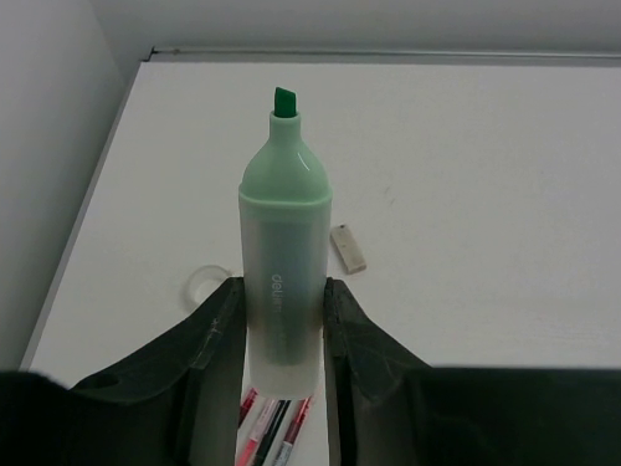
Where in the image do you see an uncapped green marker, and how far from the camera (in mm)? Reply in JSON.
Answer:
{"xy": [285, 256], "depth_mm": 128}

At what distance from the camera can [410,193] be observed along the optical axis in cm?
54.7

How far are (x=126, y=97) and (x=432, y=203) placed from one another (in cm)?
43.9

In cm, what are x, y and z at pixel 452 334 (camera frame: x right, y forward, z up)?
(13.4, 46.0, -9.6)

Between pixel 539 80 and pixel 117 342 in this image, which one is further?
pixel 539 80

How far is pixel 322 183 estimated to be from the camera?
12.0cm

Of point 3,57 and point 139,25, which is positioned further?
point 139,25

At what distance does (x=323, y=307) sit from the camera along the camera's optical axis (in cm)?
13.5

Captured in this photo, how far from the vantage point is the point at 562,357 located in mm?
444

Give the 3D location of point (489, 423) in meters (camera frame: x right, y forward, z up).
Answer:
(0.012, 0.032, -0.013)

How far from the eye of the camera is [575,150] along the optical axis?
56.8 cm

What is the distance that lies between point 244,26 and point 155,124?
0.218 metres

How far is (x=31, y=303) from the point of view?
598 mm

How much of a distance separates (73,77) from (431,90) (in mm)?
496

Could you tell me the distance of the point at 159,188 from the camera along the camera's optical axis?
22.39 inches

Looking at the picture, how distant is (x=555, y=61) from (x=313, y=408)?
56.1 cm

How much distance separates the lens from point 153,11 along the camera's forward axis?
2.338ft
